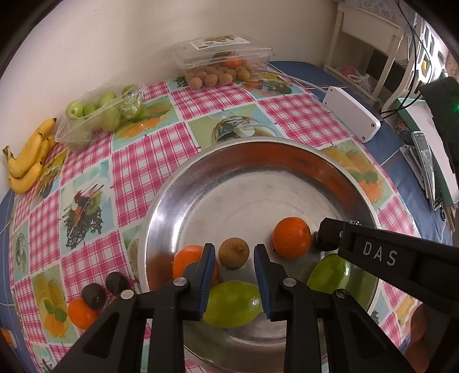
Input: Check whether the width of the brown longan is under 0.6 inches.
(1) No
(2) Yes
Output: 1
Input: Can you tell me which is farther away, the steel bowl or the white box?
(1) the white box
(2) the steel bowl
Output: 1
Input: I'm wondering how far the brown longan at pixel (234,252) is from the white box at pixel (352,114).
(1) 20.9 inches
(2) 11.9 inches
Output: 2
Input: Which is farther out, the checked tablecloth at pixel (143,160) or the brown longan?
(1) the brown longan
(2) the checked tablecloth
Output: 2
